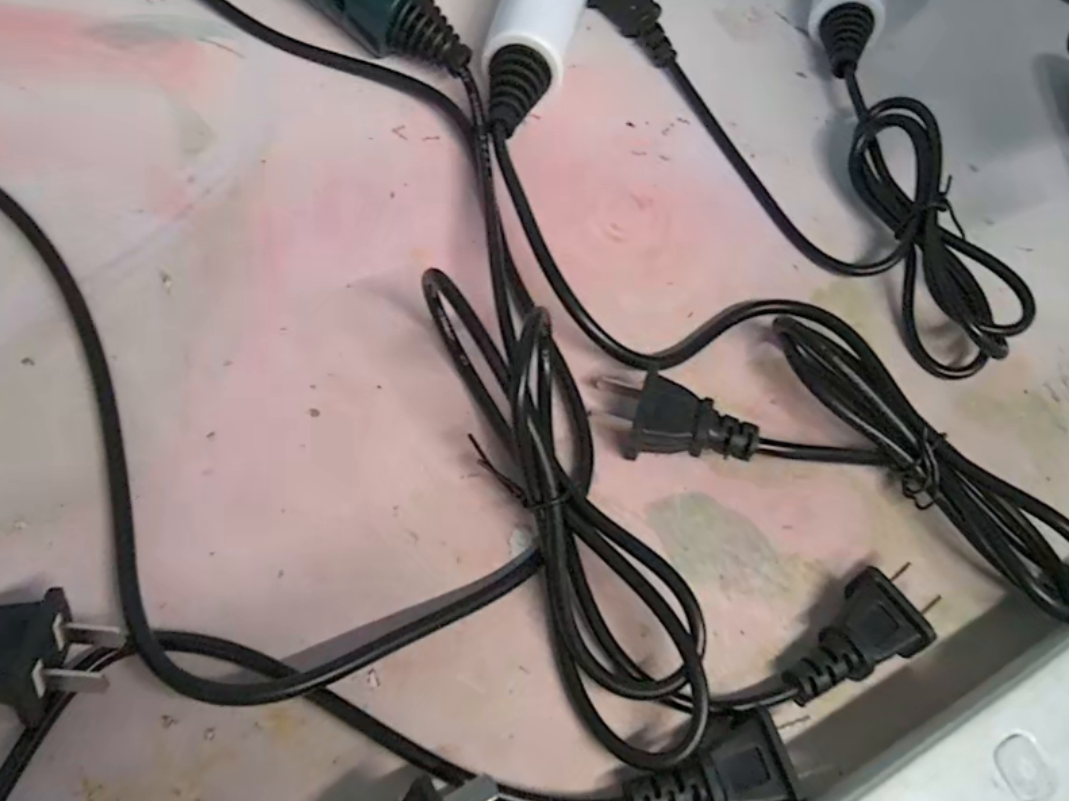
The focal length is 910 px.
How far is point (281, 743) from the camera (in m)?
0.227
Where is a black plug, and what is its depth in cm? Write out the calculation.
Pixel: (883, 630)
Edges: (825, 692), (904, 594)
Span in the image = sqrt((904 - 825)**2 + (692 - 594)**2) = 126 px
Real span ~ 3.8 cm
Distance from the camera = focal length * real span / span in the image = 910 * 3.8 / 126 = 27.4 cm
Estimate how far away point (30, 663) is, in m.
0.203
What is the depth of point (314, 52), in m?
0.336
